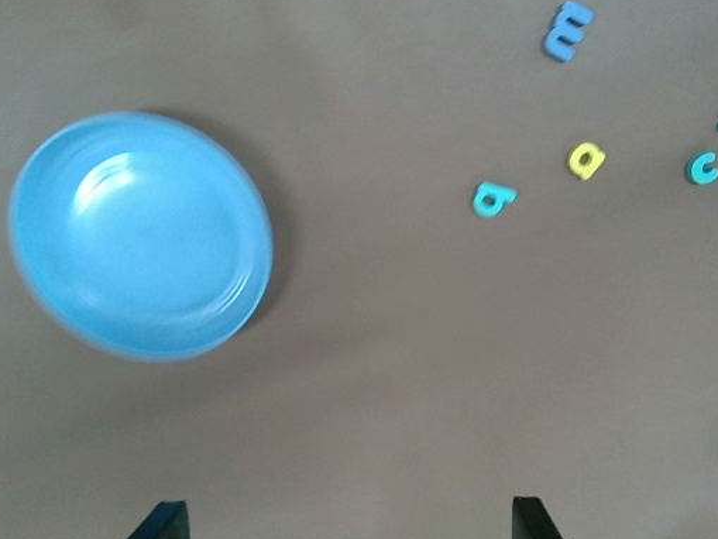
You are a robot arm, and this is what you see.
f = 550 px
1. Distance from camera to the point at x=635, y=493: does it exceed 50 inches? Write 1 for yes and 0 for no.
0
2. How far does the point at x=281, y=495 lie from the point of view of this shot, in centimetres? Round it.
I'd estimate 55 centimetres.
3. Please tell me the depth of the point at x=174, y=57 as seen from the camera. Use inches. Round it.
The camera is 17 inches from the point at x=174, y=57.
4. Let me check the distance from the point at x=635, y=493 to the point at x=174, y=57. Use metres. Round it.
My estimate is 0.60 metres.
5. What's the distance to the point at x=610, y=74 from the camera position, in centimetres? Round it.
The camera is 42 centimetres from the point at x=610, y=74.
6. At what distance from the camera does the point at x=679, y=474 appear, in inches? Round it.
I'd estimate 22 inches.
